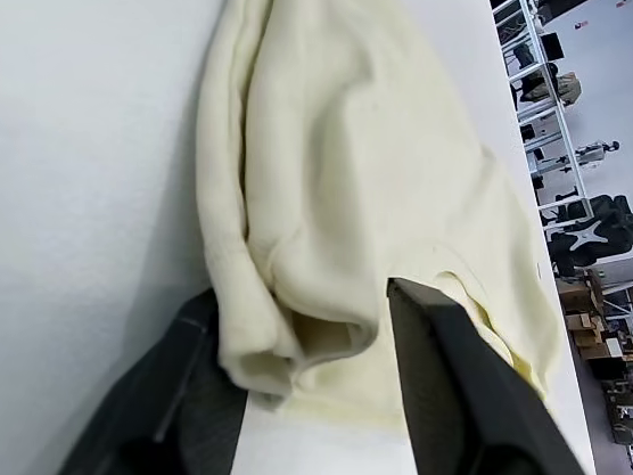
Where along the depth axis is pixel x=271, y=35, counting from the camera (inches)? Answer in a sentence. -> The depth of pixel x=271, y=35 is 4.6 inches.
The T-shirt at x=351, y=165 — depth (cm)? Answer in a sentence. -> Looking through the camera, the T-shirt at x=351, y=165 is about 10.8 centimetres away.
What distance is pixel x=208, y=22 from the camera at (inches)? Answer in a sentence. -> In this image, the depth of pixel x=208, y=22 is roughly 4.5 inches.
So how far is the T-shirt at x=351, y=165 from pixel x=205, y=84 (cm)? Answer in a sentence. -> The T-shirt at x=351, y=165 and pixel x=205, y=84 sit about 4.6 centimetres from each other.
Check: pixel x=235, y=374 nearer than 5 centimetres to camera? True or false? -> False.
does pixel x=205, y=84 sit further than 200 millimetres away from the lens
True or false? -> False.
